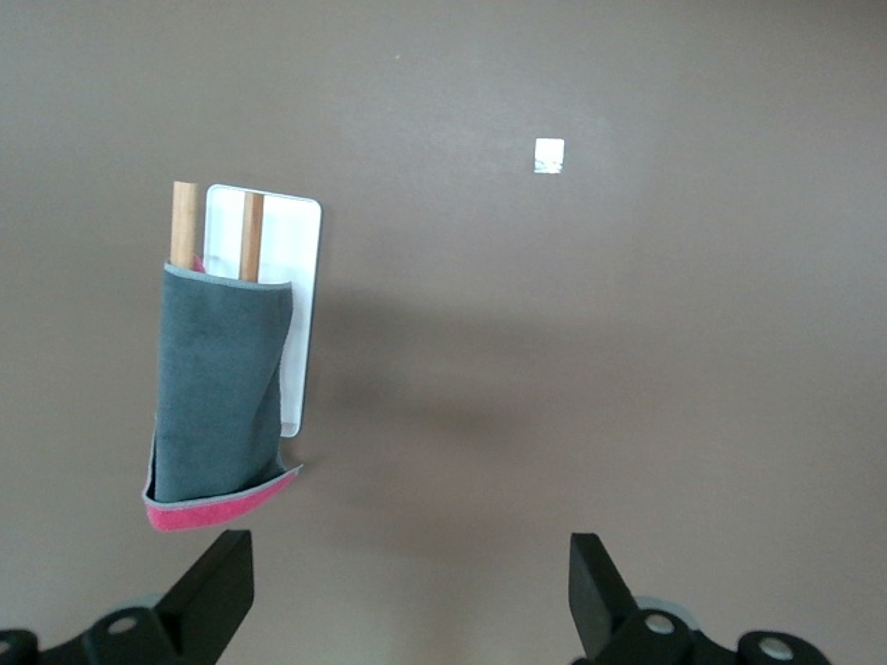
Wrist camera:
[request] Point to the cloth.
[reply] x=214, y=402
